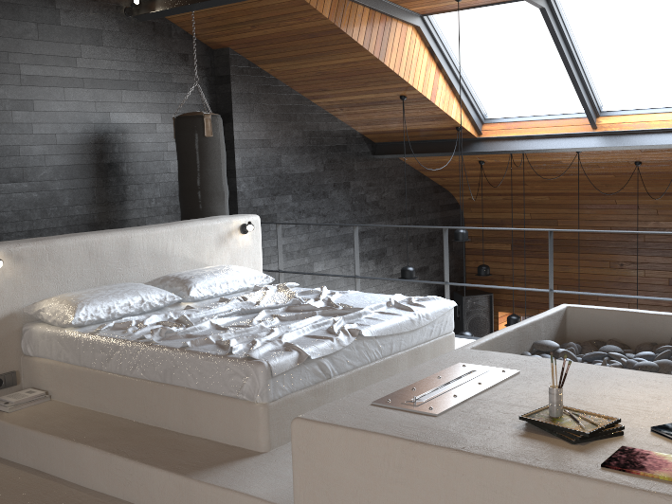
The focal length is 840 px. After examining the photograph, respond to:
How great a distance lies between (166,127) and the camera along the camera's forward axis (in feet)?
25.8

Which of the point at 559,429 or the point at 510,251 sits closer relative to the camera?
the point at 559,429

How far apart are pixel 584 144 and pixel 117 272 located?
17.1ft

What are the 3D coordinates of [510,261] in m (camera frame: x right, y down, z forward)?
(2.43, 0.14, 11.76)

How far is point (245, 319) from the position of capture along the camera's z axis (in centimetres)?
486

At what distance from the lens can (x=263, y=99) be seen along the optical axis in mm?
8624

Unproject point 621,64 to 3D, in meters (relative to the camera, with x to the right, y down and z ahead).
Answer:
(2.71, -1.78, 8.05)

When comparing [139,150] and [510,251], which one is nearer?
[139,150]

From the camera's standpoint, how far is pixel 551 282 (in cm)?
657

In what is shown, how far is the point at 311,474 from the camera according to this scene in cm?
317

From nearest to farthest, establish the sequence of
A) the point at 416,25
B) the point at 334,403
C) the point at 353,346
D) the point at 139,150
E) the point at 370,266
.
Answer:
the point at 334,403
the point at 353,346
the point at 139,150
the point at 416,25
the point at 370,266

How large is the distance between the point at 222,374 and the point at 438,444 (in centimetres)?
146

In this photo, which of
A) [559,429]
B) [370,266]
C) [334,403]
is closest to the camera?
[559,429]

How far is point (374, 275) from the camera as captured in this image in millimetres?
10352

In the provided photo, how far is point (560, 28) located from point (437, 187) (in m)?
3.91

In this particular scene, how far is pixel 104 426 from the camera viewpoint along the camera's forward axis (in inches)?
171

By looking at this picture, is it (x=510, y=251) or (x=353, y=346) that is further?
(x=510, y=251)

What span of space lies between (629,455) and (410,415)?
2.69 feet

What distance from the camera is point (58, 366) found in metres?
4.79

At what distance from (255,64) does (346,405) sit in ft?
19.1

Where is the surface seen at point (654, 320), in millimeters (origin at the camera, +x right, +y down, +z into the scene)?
(1818, 393, 4835)

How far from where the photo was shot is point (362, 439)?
118 inches

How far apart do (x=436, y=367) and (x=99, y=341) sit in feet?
6.19
